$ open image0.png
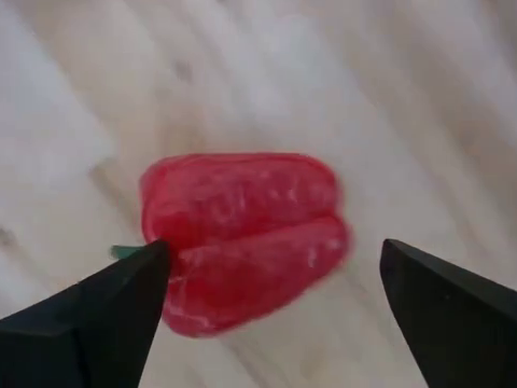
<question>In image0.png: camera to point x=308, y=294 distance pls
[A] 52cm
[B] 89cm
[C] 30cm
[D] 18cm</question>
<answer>D</answer>
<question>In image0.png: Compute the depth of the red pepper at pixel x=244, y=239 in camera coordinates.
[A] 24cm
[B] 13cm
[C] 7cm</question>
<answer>B</answer>
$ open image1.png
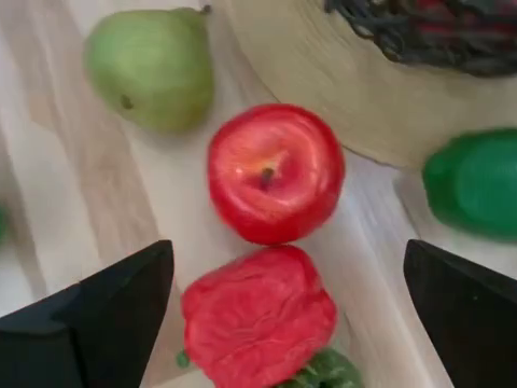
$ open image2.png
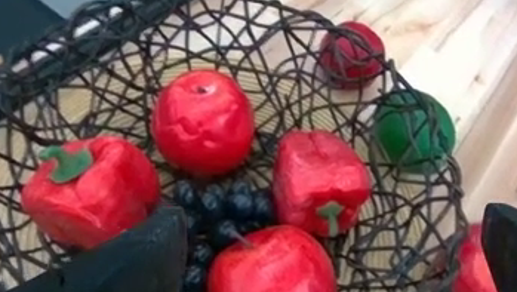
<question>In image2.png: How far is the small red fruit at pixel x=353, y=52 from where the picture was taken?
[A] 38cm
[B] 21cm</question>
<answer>A</answer>
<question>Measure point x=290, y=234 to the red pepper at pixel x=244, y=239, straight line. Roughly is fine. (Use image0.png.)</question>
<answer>2cm</answer>
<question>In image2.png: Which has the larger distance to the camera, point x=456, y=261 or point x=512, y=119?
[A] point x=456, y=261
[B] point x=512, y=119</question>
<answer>B</answer>
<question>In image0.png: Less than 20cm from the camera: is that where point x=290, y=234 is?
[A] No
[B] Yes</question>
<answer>B</answer>
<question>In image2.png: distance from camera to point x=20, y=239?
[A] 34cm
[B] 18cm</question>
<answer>A</answer>
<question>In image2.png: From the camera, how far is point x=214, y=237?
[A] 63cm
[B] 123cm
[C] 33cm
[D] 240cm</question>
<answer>C</answer>
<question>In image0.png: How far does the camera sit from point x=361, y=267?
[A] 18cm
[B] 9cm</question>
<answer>A</answer>
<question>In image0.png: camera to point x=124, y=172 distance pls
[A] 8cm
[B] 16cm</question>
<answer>B</answer>
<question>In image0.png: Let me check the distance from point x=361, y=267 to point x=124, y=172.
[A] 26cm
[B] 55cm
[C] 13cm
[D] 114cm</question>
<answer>C</answer>
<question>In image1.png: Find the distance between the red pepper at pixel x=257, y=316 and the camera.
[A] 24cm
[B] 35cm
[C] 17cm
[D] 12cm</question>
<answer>C</answer>
